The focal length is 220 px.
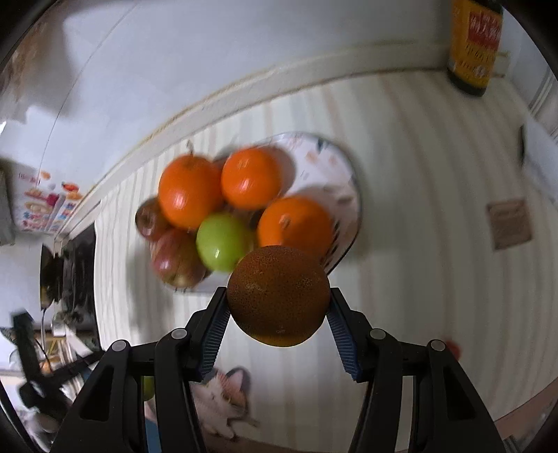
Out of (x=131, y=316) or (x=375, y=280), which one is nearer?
(x=375, y=280)

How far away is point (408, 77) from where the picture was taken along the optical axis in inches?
7.39

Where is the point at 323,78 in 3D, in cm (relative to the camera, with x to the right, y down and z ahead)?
(6.2, -21.3, 22.8)

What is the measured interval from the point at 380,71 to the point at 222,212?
0.281 metres

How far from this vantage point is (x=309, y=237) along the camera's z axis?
0.161 meters

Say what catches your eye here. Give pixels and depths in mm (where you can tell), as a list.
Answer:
- bottle (474, 45)
- striped tablecloth (419, 209): 174 mm
- plate (344, 181): 185 mm

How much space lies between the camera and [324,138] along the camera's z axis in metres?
0.224

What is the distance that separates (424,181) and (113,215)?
1.912 feet

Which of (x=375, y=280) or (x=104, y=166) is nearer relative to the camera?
(x=375, y=280)

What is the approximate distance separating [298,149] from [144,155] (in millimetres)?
318

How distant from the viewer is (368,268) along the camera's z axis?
186 mm

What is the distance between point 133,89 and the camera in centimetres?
19.9

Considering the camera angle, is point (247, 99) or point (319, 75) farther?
point (247, 99)

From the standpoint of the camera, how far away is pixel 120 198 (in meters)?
0.401

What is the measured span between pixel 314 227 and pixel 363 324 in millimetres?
94

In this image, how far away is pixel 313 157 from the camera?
0.206 m

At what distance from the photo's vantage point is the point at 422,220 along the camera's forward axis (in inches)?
6.74

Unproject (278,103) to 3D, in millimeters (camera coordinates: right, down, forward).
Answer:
(2, -185, 258)
